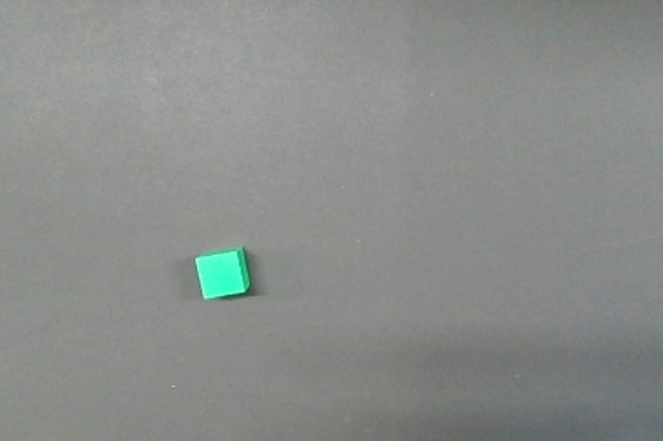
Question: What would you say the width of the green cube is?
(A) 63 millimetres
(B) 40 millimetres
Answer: B

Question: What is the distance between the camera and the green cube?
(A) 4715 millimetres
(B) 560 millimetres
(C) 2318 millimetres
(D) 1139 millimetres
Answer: B

